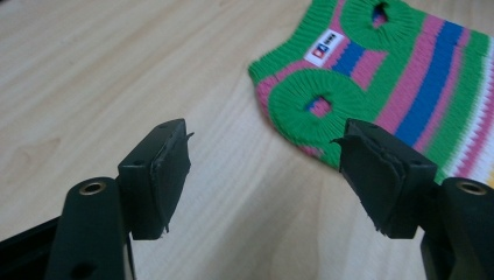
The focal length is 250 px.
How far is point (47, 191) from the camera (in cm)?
15.6
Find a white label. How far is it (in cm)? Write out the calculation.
Location: (324, 46)
Endpoints: (315, 40), (331, 53)
Size in the image = √((331 − 315)² + (53 − 40)²) = 21 px
Actual size ≈ 1.6 cm
Depth = focal length × actual size ÷ size in the image = 250 × 1.6 ÷ 21 = 19.0 cm
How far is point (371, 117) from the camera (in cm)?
16.3
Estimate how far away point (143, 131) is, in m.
0.17
